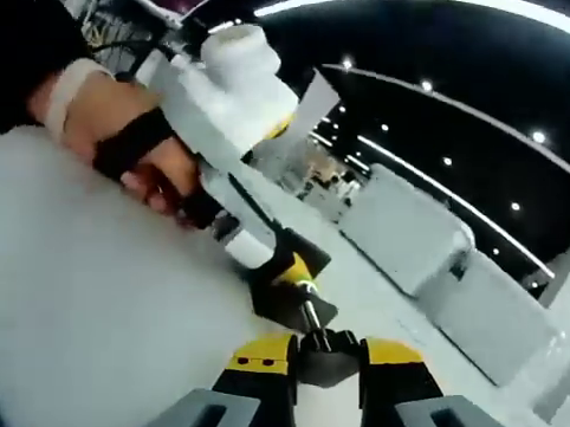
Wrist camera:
[INFO] the point at (347, 349) vs the point at (167, 102) nearer: The point at (347, 349).
[INFO] lens-to-point at (292, 165) distance: 331 centimetres.
[INFO] straight-line distance the point at (485, 65) to the point at (292, 165): 275 centimetres.
